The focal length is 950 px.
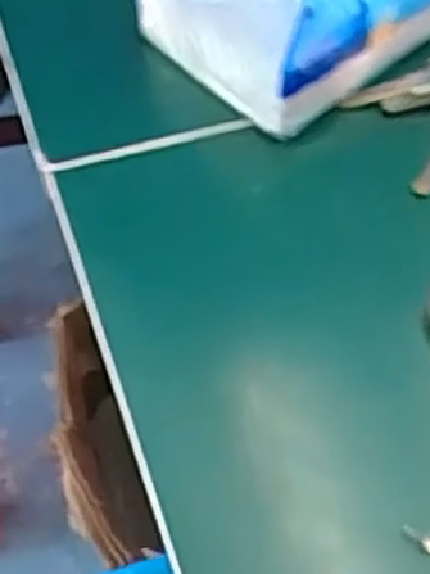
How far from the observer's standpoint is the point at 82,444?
0.909 meters

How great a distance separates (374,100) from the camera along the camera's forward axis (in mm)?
452

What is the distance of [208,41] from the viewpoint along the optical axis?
1.410 feet

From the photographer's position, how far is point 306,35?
40.3 centimetres

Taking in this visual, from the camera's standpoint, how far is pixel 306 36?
40.3cm

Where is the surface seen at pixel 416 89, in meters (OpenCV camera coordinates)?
(0.094, -0.091, 0.447)

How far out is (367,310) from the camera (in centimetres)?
50.1

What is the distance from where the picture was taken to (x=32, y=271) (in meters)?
1.314

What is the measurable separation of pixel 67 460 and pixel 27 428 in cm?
43.6

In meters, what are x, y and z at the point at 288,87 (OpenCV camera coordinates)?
(0.032, -0.084, 0.414)

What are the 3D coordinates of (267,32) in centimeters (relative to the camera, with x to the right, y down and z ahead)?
(2.2, -10.2, 39.6)

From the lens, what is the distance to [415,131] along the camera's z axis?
44.9 centimetres

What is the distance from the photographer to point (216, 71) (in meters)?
0.435

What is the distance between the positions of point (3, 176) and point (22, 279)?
5.80 inches
